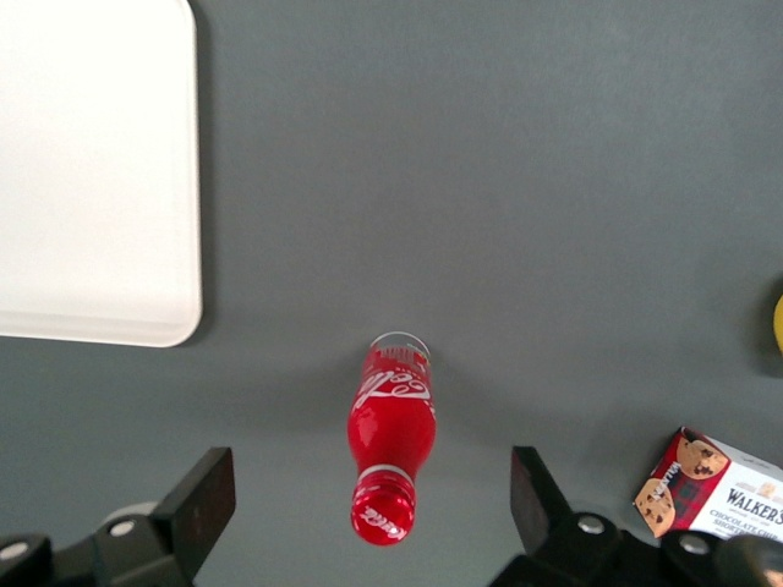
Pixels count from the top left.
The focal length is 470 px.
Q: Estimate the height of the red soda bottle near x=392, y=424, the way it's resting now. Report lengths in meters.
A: 0.183 metres
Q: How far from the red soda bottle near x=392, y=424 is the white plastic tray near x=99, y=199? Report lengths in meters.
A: 0.283 metres
